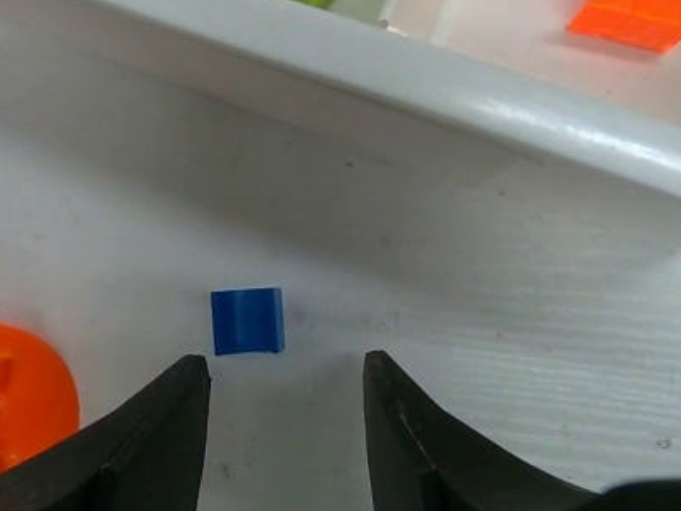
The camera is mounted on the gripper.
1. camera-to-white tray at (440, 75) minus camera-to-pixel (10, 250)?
-10.5 cm.
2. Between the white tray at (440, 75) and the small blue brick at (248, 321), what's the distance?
10.3 cm.
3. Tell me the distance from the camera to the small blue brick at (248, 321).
16.0 cm.
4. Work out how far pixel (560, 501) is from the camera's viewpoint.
6.6 cm.
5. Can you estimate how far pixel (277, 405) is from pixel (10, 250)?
8.3 cm.
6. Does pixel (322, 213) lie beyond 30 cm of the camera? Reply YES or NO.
NO.
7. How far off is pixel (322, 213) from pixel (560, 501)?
10.8 cm.
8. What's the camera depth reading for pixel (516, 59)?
15.6 cm.
